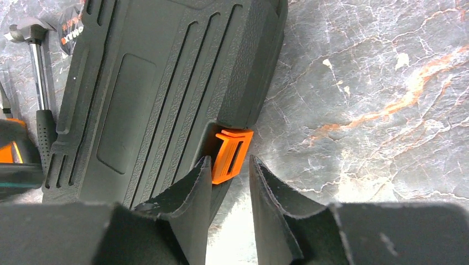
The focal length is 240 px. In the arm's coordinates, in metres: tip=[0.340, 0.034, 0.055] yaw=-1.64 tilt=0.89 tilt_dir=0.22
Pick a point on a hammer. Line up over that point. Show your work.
Hammer: pixel (26, 32)
Going straight down, the gripper lands at: (231, 160)
Offset right in the image: about -0.260 m
Offset up in the image: about 0.127 m
Image right, in the arm's axes = (cos(yaw), sin(yaw)) = (cos(-1.64), sin(-1.64)) = (-0.069, -0.998)
Image up, in the arm's axes = (-sin(yaw), cos(yaw)) = (0.998, -0.069)
Move = offset right * image right + offset up * image up = -0.260 * (-0.069, -0.998) + 0.127 * (0.998, -0.069) = (0.145, 0.251) m
Target = tip + move = (0.340, 0.034) + (0.145, 0.251) = (0.485, 0.285) m
Length of the move = sqrt(0.145^2 + 0.251^2) = 0.290 m
Already lined up (within 0.02 m)? 0.290 >= 0.02, so no
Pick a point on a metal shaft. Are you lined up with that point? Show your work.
Metal shaft: pixel (35, 47)
Going straight down, the gripper lands at: (231, 160)
Offset right in the image: about -0.262 m
Offset up in the image: about 0.114 m
Image right, in the arm's axes = (cos(yaw), sin(yaw)) = (cos(-1.64), sin(-1.64)) = (-0.069, -0.998)
Image up, in the arm's axes = (-sin(yaw), cos(yaw)) = (0.998, -0.069)
Move = offset right * image right + offset up * image up = -0.262 * (-0.069, -0.998) + 0.114 * (0.998, -0.069) = (0.132, 0.254) m
Target = tip + move = (0.340, 0.034) + (0.132, 0.254) = (0.472, 0.288) m
Length of the move = sqrt(0.132^2 + 0.254^2) = 0.286 m
Lined up (within 0.02 m)? 0.286 >= 0.02, so no
